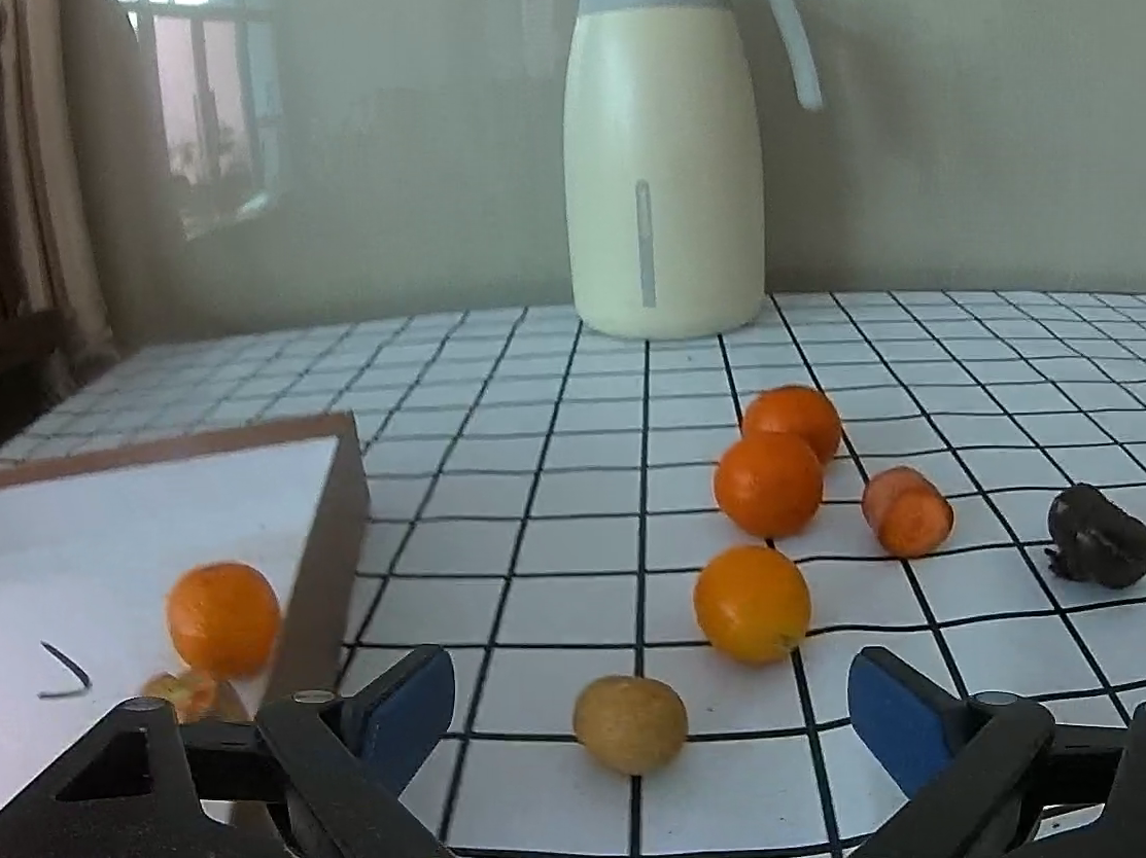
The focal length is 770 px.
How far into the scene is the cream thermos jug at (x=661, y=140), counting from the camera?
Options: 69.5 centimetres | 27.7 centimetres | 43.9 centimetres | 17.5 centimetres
43.9 centimetres
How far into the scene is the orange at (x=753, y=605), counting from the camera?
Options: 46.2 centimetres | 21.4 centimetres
21.4 centimetres
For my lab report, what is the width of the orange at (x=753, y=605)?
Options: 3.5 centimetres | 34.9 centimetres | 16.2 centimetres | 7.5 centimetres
3.5 centimetres
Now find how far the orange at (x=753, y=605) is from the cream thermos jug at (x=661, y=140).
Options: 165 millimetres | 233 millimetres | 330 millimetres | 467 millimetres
330 millimetres
